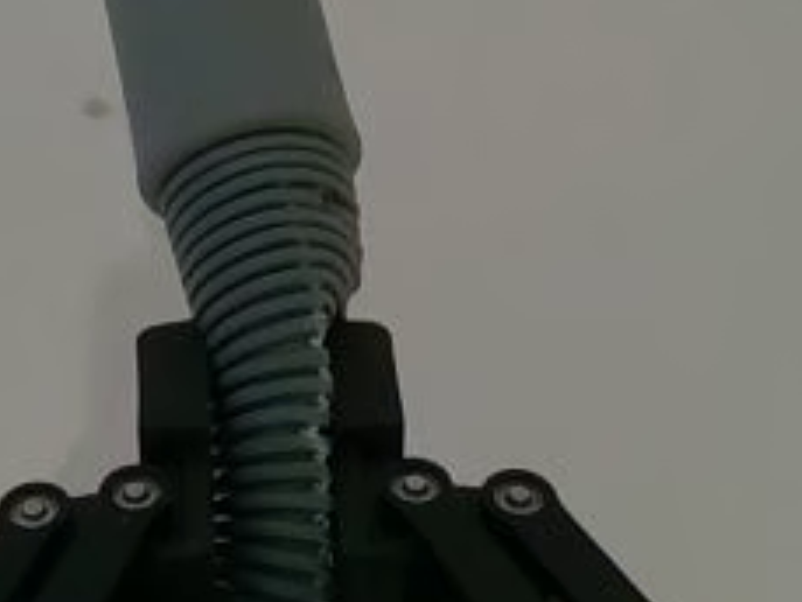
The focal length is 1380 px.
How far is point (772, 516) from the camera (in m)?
0.232
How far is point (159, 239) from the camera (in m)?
0.262
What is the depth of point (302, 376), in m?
0.159
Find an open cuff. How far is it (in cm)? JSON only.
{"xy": [215, 33], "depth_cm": 16.8}
